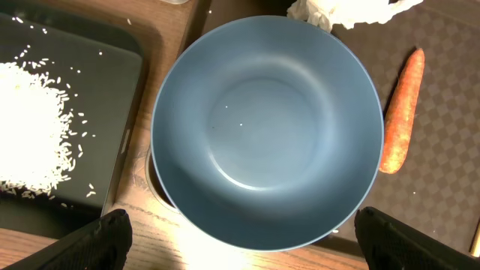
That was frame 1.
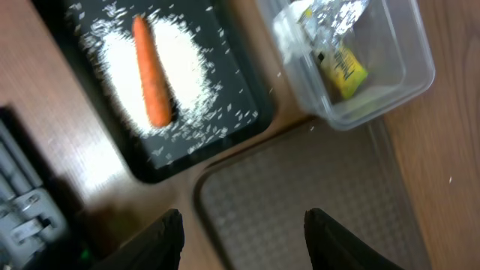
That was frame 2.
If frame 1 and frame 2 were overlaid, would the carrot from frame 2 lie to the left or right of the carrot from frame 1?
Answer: Left.
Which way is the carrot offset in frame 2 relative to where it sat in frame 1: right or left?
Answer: Left.
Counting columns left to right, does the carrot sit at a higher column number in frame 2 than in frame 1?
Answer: No.
